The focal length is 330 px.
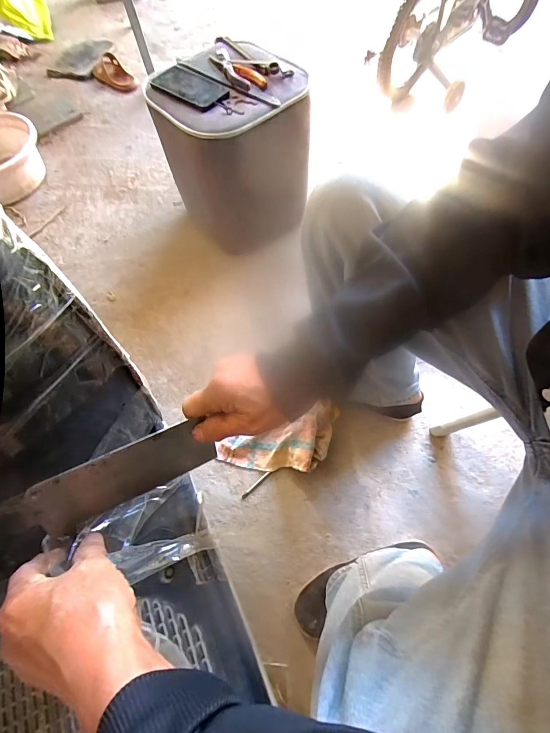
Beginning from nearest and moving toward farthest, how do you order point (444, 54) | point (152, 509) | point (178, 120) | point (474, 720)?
point (474, 720)
point (152, 509)
point (178, 120)
point (444, 54)

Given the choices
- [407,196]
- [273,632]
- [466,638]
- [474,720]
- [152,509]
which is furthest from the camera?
[407,196]

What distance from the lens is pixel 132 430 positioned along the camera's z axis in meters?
0.319

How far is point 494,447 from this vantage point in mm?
665

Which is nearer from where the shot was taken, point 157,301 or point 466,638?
point 466,638

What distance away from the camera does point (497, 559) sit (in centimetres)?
27.2

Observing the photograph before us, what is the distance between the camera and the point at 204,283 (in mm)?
857

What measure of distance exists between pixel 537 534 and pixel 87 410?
15.36 inches

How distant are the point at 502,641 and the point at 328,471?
0.436m

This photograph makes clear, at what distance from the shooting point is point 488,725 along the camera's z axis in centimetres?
18.0

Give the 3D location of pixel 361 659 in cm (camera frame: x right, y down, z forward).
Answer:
(6.0, 20.2, 23.0)

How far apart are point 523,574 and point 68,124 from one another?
4.929 feet

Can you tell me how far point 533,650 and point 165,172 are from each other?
119.9cm

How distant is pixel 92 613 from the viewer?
204 mm

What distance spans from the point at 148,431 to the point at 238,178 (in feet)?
1.910

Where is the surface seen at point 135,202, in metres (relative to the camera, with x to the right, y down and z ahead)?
(-0.400, -0.469, 0.952)

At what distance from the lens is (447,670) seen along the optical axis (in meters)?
0.208

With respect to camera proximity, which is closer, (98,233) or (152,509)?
(152,509)

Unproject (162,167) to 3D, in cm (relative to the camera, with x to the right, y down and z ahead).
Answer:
(-34.0, -60.3, 100.7)

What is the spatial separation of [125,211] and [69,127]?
41.5cm

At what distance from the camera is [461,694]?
192 millimetres

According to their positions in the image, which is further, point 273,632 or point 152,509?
point 273,632

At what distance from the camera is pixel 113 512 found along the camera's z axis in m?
0.309
